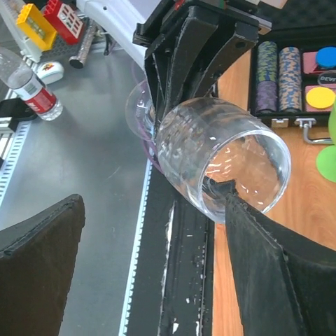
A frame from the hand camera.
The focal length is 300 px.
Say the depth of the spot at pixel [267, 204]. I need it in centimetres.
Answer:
It's roughly 17.7 cm from the lens.
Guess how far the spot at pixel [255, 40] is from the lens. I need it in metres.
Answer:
It's 0.218 m away.
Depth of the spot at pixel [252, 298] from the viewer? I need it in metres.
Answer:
Depth: 0.101 m.
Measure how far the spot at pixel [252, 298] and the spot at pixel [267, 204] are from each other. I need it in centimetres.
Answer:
Roughly 8.4 cm in a straight line.
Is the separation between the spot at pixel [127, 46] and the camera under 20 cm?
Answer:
no
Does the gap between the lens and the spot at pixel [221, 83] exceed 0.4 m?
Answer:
yes
